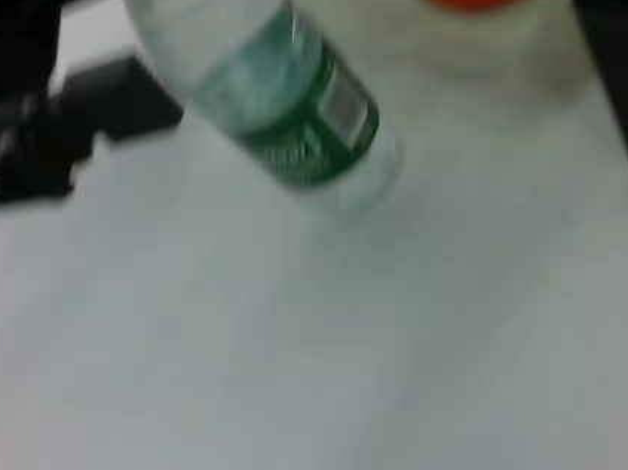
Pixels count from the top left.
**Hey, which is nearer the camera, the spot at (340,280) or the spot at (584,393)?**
The spot at (584,393)

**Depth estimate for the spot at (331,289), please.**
Roughly 15.8 inches

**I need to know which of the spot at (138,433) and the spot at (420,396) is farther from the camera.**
The spot at (138,433)

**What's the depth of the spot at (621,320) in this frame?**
Roughly 13.1 inches

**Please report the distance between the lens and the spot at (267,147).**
Roughly 14.4 inches

